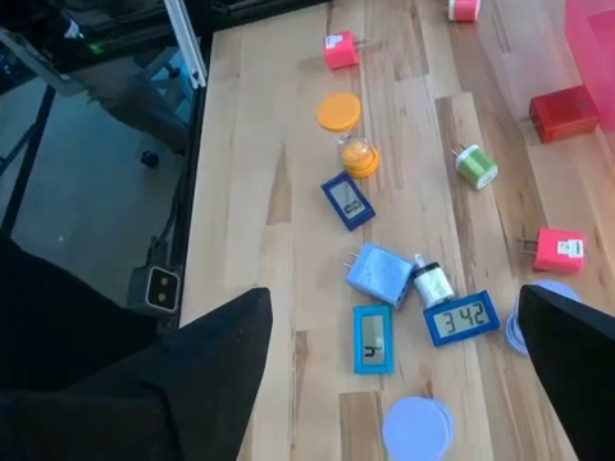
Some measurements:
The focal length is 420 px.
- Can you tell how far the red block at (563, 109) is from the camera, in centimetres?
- About 42.5cm.
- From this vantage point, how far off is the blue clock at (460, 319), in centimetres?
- Looks like 38.2cm.
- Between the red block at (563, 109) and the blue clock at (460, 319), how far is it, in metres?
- My estimate is 0.241m.
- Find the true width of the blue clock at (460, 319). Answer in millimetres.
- Approximately 36mm.
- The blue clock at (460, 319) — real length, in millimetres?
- It comes to about 62mm.
